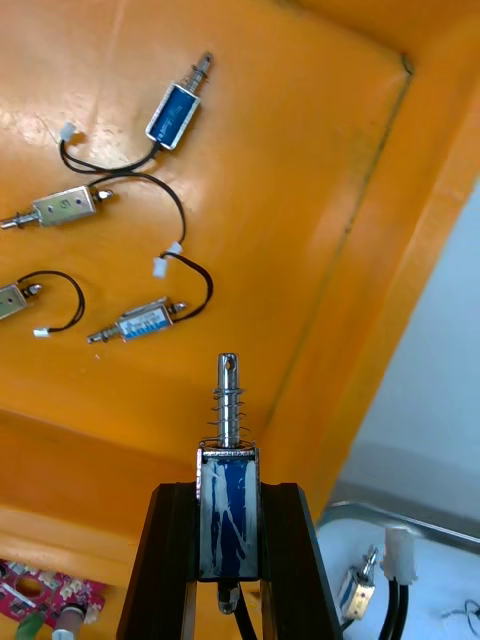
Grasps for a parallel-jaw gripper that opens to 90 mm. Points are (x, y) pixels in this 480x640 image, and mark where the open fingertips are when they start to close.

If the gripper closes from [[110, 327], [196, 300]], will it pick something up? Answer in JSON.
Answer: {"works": true}

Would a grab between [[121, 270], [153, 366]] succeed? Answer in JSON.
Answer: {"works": true}

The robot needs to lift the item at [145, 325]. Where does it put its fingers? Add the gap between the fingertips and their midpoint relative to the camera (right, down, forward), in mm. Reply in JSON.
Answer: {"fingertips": [[119, 281], [176, 349]], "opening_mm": 51, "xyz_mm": [-47, 3, 227]}

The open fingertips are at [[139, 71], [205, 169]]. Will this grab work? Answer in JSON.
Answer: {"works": true}

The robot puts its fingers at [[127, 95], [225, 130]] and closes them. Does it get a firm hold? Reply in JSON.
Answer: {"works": true}

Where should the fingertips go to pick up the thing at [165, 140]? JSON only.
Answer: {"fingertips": [[144, 94], [209, 134]]}

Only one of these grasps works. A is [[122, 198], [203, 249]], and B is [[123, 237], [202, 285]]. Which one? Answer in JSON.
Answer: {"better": "B", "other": "slips"}

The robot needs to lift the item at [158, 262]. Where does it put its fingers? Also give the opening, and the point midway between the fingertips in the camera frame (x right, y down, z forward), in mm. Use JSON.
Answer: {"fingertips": [[140, 245], [188, 274]], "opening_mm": 31, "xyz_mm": [-37, -28, 220]}

